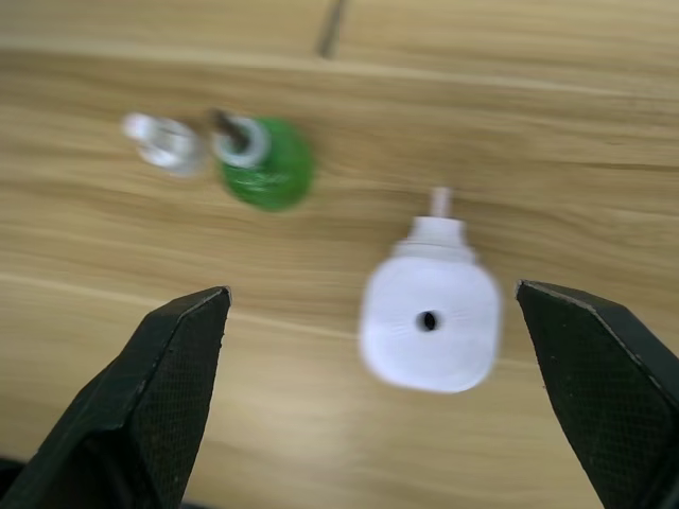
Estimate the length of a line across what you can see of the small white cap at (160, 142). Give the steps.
Actual size ≈ 2.5 cm
Edge pixels: (152, 164), (170, 118)
Apparent size = √((170 − 152)² + (164 − 118)²) = 49 px
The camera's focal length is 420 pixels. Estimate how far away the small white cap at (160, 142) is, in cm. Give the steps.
Distance = focal length × actual size / apparent size = 420 × 2.5 / 49 = 21.4 cm
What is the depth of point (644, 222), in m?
0.19
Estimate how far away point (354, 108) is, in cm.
21.6
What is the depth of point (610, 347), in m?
0.07
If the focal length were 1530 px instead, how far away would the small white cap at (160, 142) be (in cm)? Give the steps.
Distance = focal length × actual size / apparent size = 1530 × 2.5 / 49 = 78.1 cm
